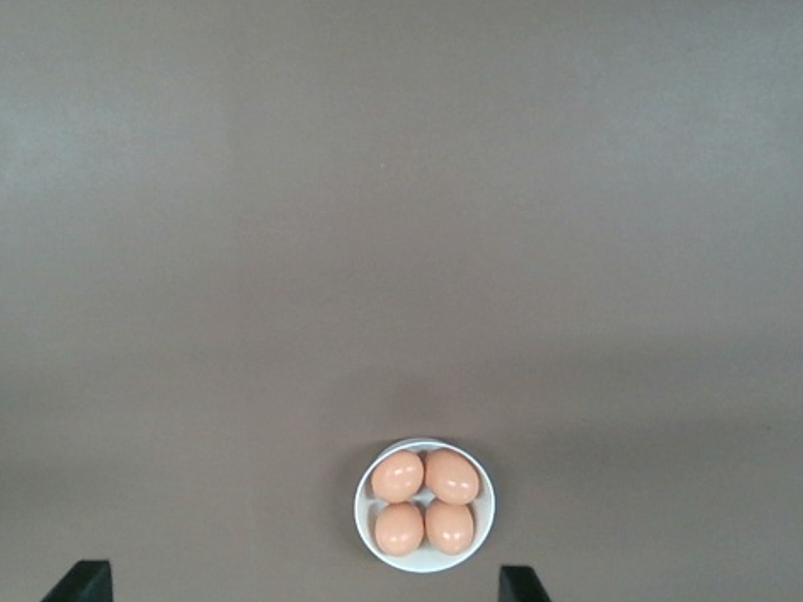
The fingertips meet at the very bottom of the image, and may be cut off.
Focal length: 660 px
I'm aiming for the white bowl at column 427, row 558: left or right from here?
right
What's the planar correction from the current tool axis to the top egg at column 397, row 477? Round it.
right by 5 centimeters / down by 10 centimeters
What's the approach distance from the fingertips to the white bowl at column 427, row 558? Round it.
approximately 38 centimeters
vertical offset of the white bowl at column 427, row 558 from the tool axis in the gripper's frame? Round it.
down by 17 centimeters
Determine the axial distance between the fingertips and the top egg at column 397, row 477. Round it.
approximately 37 centimeters
